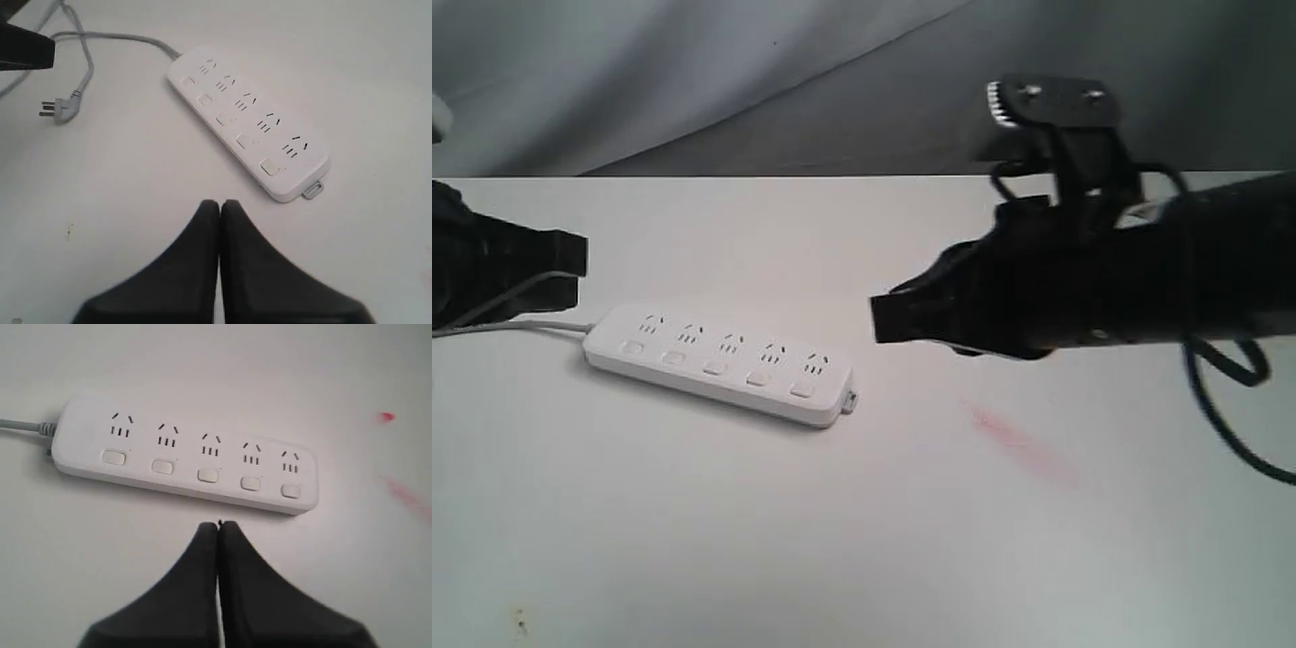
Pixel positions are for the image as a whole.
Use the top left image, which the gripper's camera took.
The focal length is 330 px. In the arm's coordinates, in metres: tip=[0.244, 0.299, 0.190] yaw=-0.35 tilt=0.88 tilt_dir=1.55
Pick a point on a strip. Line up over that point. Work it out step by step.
Strip: pixel (246, 121)
Spot straight below the gripper: (295, 284)
Gap right in the picture ≈ -0.031 m
Gap up in the picture ≈ 0.159 m
Picture right, in the arm's axes = (cos(yaw), sin(yaw)) = (cos(-0.35), sin(-0.35)) = (0.939, -0.343)
Picture up, in the arm's axes = (-sin(yaw), cos(yaw)) = (0.343, 0.939)
Move = gap right * picture right + gap up * picture up = -0.031 * (0.939, -0.343) + 0.159 * (0.343, 0.939) = (0.025, 0.160) m
New position = tip + move = (0.244, 0.299) + (0.025, 0.160) = (0.269, 0.459) m
Distance to move = sqrt(0.025^2 + 0.160^2) = 0.162 m
Lined up to begin with (within 0.02 m)? 0.162 >= 0.02, so no
